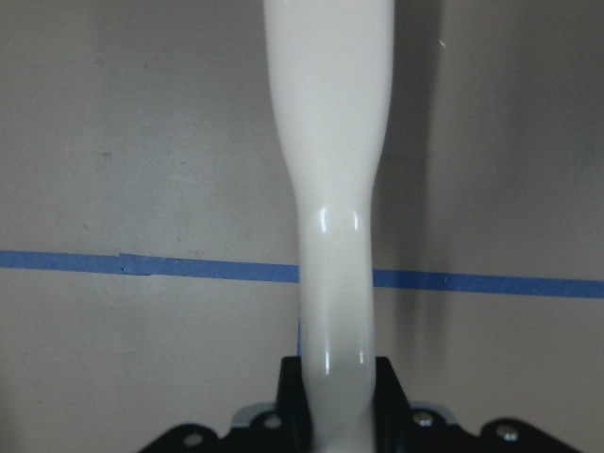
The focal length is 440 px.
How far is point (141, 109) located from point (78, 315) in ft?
0.39

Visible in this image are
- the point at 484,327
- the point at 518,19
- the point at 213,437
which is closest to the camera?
the point at 213,437

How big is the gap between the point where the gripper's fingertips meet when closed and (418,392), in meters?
0.11

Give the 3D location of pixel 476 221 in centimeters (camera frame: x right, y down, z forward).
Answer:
(8.9, -0.3, 22.7)

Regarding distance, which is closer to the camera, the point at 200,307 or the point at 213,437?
the point at 213,437

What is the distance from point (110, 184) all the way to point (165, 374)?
0.361 ft

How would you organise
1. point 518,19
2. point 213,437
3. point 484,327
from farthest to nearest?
point 484,327 > point 518,19 > point 213,437

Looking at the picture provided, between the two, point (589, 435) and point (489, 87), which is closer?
point (489, 87)

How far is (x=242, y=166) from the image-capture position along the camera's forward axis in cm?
22.3

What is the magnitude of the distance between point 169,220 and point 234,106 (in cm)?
6.8

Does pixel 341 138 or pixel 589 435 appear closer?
pixel 341 138

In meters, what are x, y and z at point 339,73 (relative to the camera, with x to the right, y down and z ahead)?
(0.010, -0.044, 0.125)

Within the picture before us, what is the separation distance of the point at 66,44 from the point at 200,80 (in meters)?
0.07

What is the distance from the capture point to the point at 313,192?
13.2 cm

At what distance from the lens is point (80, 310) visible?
241mm

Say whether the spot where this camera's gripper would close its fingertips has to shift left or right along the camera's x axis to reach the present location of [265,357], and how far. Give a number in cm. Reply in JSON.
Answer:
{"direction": "left", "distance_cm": 3.3}

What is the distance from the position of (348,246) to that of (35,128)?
18.2 centimetres

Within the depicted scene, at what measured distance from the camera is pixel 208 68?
0.21m

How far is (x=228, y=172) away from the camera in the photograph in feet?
0.73

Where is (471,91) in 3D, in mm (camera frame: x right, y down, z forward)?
(82, -66, 213)

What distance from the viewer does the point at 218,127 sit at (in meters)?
0.22

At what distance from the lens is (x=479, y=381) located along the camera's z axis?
0.25 meters

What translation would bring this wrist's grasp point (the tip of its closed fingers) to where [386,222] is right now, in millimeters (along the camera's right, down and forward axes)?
(31, -61, 67)

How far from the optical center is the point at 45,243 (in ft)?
0.77

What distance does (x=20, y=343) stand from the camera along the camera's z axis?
9.71 inches

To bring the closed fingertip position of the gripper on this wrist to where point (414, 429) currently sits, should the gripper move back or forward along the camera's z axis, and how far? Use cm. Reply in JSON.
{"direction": "back", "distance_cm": 5.2}
